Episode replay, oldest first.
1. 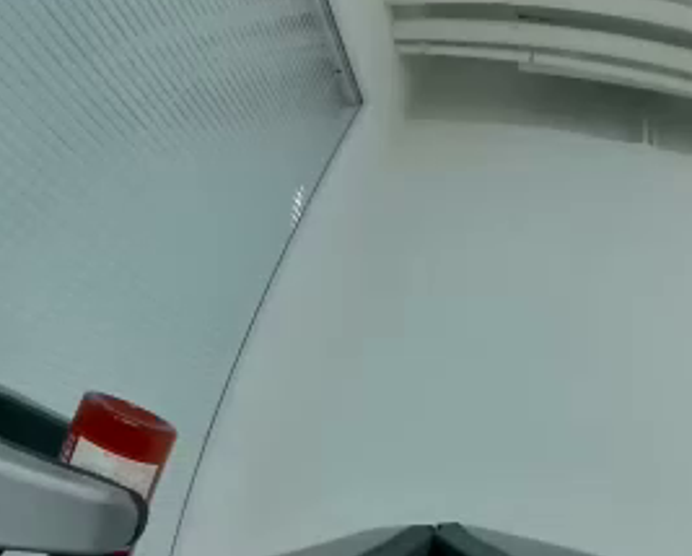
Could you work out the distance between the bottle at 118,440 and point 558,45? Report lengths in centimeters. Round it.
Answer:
171 centimeters
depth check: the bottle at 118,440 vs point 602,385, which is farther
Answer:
Point 602,385
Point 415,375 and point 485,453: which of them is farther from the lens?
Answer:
Point 415,375
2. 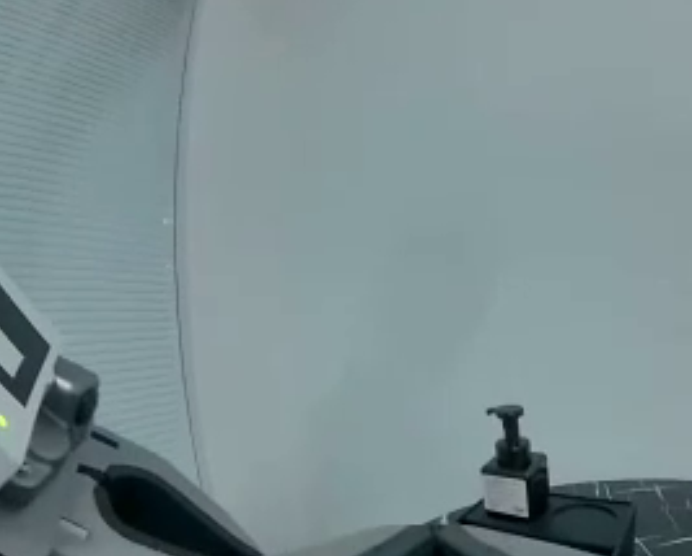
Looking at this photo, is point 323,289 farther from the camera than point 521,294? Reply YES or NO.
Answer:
YES
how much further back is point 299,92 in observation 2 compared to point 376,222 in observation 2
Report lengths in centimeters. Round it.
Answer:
18 centimeters
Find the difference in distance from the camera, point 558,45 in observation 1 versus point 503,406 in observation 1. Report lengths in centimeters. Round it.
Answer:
24 centimeters
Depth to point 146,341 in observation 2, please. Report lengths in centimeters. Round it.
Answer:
93 centimeters
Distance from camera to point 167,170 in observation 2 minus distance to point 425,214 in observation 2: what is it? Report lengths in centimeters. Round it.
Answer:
16 centimeters
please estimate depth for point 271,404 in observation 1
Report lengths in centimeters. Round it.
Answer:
114 centimeters
